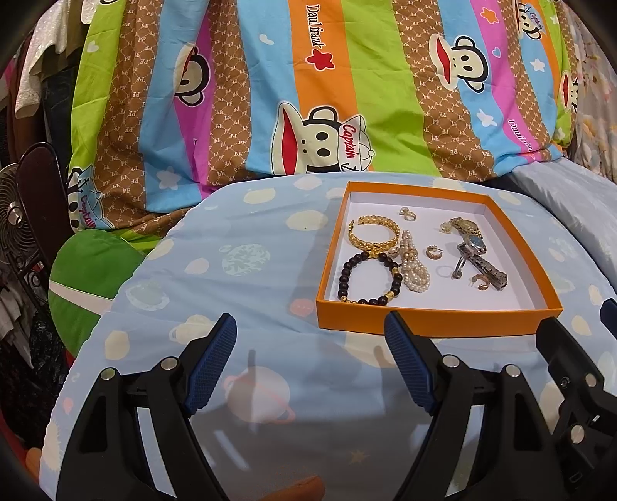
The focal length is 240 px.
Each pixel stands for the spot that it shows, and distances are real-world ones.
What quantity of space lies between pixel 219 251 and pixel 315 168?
11.13 inches

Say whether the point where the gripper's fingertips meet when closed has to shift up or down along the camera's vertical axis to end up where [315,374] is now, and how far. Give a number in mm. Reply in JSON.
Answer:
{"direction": "down", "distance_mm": 46}

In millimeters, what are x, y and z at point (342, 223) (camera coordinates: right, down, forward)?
(36, -28, 248)

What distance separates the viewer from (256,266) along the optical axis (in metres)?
0.232

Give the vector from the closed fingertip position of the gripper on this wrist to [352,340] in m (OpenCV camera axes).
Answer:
(0.032, 0.029, 0.027)

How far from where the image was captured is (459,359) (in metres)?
0.066

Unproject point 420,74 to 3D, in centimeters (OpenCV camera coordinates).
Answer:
(26.7, -41.9, 40.5)

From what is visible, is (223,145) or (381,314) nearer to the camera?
(381,314)

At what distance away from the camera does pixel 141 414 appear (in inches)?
4.28

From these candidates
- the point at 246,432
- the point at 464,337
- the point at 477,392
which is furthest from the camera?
the point at 464,337

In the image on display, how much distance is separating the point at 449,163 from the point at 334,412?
20.25 inches

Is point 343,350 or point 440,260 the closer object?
point 343,350

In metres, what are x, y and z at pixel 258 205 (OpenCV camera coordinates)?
(-0.072, -0.065, 0.337)

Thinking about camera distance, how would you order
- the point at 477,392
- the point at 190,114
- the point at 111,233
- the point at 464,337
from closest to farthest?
1. the point at 477,392
2. the point at 464,337
3. the point at 111,233
4. the point at 190,114

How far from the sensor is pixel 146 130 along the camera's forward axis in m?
0.374

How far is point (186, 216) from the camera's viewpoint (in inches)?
13.41

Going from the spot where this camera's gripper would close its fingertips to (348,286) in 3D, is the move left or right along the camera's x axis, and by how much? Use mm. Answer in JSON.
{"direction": "right", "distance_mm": 34}

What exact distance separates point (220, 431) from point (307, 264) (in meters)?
0.163

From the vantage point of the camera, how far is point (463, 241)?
23.0cm

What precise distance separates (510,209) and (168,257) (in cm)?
51.2

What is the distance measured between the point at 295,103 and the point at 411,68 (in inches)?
12.09

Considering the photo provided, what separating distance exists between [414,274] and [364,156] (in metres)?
0.341

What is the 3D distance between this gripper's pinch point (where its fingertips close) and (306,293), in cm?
6.6

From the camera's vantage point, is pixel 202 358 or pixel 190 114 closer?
pixel 202 358

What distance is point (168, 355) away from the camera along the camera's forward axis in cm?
15.3

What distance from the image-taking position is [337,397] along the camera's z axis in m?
0.126

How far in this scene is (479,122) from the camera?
412 millimetres
